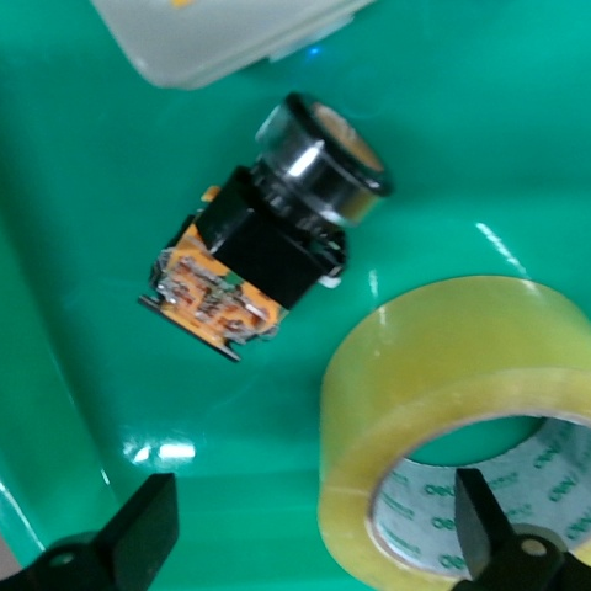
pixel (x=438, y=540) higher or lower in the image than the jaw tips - Lower.
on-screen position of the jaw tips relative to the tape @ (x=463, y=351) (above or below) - Below.
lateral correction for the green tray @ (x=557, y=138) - Right.
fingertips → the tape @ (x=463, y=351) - 3 in.
